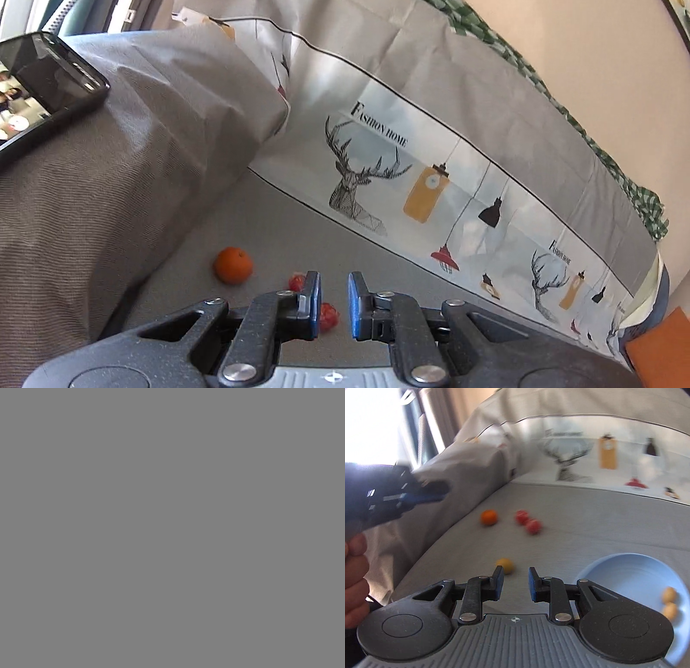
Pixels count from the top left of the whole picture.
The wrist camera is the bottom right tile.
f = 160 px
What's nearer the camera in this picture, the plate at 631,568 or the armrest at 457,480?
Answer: the plate
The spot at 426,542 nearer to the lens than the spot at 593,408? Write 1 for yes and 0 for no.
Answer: 1
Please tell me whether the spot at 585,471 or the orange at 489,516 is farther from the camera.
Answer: the spot at 585,471
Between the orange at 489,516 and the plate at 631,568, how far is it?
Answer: 31.1cm
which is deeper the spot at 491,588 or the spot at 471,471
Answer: the spot at 471,471
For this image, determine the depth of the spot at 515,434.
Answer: 54.9cm
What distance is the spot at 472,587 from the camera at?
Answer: 8.7cm
